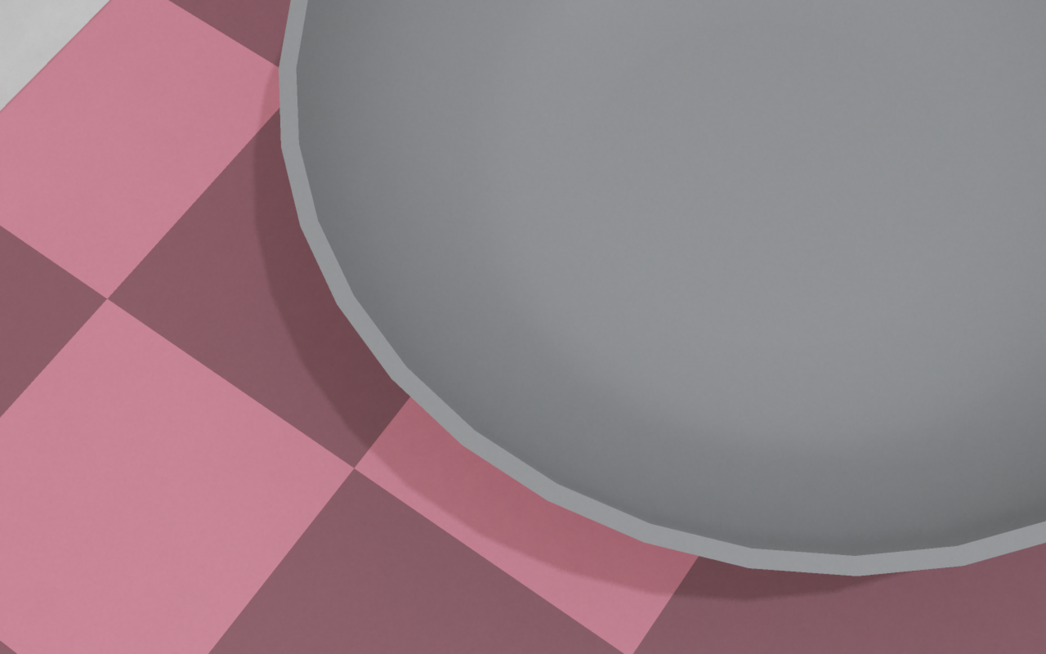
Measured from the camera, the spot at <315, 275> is 285 mm away.
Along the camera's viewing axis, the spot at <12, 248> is 288 mm out.
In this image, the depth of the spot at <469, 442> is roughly 225 mm.
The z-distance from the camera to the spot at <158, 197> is 292 mm.
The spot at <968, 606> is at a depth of 256 mm.
